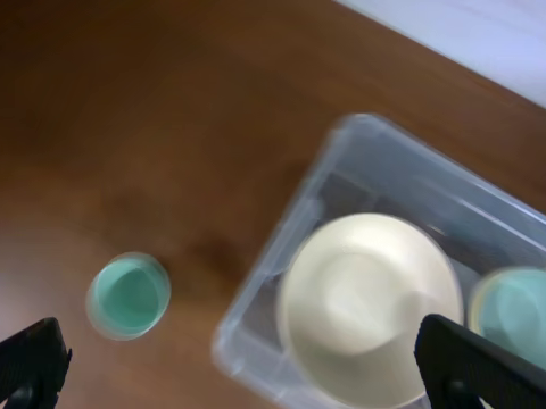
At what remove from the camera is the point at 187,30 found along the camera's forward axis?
1.683ft

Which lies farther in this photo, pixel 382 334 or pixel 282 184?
pixel 282 184

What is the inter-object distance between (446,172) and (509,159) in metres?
0.22

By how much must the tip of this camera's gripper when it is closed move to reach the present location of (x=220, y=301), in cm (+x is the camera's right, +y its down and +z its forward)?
(-5.8, 8.7, 36.0)

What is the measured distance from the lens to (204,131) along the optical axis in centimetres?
49.0

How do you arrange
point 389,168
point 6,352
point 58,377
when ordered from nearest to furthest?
point 6,352
point 58,377
point 389,168

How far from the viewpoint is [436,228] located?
0.50 meters

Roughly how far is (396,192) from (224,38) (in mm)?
316

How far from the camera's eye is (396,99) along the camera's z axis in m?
0.53

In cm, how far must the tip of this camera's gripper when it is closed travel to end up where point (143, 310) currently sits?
34.3

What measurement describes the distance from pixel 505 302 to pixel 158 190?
453mm

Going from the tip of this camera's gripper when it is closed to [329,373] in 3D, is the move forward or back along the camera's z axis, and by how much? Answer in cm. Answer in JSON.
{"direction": "forward", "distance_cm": 30.5}

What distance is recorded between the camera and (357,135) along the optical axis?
1.307 ft

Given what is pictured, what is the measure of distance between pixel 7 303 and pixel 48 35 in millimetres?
364

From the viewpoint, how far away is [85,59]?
19.29 inches

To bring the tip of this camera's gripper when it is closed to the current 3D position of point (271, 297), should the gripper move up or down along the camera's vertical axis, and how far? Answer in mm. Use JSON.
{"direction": "down", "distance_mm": 81}

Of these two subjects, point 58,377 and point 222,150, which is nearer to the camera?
point 58,377

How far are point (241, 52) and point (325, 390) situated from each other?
435 mm

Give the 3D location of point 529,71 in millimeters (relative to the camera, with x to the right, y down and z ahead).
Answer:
(338, -177, 510)

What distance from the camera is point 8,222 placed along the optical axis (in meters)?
0.44

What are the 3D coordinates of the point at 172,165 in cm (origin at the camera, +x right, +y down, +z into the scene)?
(-13.3, -5.1, 47.8)

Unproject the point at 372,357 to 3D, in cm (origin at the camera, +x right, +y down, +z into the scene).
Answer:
(11.4, 17.6, 43.2)

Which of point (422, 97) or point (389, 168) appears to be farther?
point (422, 97)

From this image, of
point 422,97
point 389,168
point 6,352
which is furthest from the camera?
point 422,97

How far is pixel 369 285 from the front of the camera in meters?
0.45

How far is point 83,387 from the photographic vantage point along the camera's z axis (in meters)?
0.42

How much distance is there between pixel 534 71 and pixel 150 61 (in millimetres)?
512
